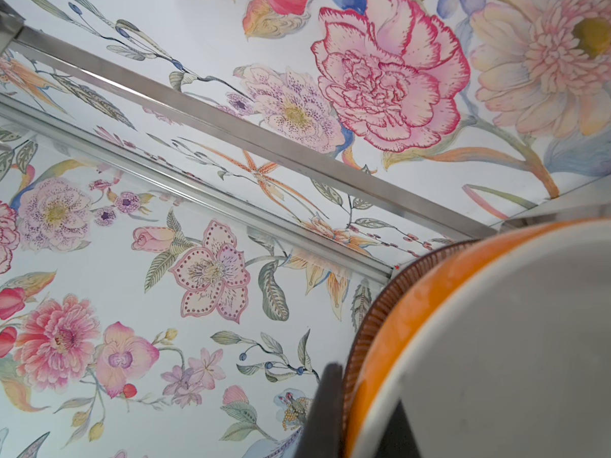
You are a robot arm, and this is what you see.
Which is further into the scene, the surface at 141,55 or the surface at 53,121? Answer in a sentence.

Of the two, the surface at 141,55 and the surface at 53,121, the farther is the surface at 53,121.

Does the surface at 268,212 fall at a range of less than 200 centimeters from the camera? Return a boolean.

true

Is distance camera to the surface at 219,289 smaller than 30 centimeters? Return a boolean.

false

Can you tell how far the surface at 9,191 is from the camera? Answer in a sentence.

In this image, the depth of the surface at 9,191 is roughly 67.7 centimeters.

